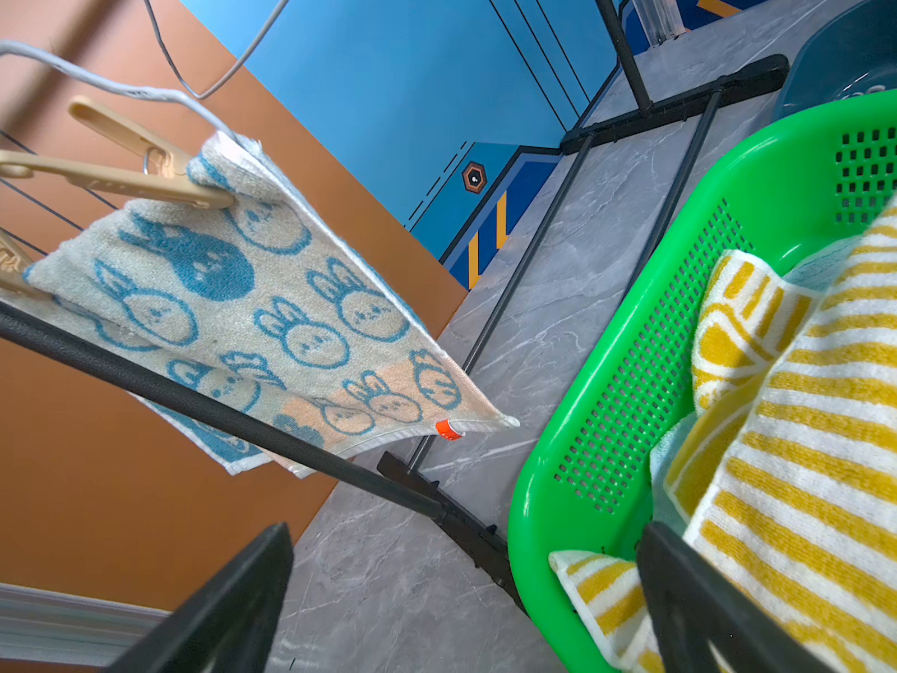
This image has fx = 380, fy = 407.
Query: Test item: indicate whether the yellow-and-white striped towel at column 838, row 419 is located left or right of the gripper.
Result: Right
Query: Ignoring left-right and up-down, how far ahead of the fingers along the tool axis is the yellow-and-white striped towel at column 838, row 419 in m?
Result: Around 0.054 m
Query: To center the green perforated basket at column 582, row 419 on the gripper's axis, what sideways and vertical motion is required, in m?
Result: Right 0.081 m and down 0.087 m
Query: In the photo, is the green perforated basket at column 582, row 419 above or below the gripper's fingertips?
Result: Above
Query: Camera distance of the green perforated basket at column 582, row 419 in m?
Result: Around 0.270 m
